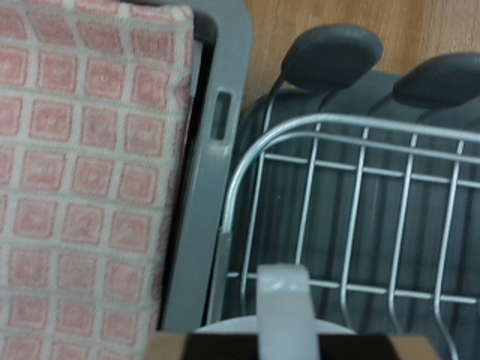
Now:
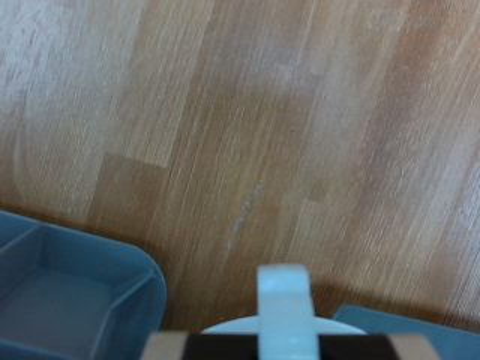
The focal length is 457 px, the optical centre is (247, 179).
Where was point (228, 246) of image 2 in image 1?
[264, 54]
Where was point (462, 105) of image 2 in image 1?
out of view
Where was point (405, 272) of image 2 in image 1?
[382, 62]
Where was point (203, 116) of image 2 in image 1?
out of view
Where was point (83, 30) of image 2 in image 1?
out of view
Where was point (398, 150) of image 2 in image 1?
out of view
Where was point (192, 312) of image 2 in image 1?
[247, 102]
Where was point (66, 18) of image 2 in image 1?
out of view
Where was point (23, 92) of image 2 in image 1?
out of view
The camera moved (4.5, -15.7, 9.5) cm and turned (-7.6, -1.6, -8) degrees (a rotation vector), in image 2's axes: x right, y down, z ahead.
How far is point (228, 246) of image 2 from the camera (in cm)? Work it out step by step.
Match in image 1: (264, 54)
Lens distortion: small
Without the rotation = (264, 54) rotated by (7.6, 1.6, 8) degrees = (300, -9)
Parallax in y = -9 - 246 = -255 px
Pixels from centre = -9 - 179 = -188 px
Depth = (focal length * move down - pixels from centre * move ahead) / parallax = (457 * (-15.7) - (-188) * 9.5) / (-255) = (-7174.9 - (-1786)) / (-255) = -5388.9 / (-255) = 21.1 cm
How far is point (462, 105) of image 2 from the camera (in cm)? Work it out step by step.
Match in image 1: out of view, so can't triangulate
Estimated depth ~ 21.0 cm
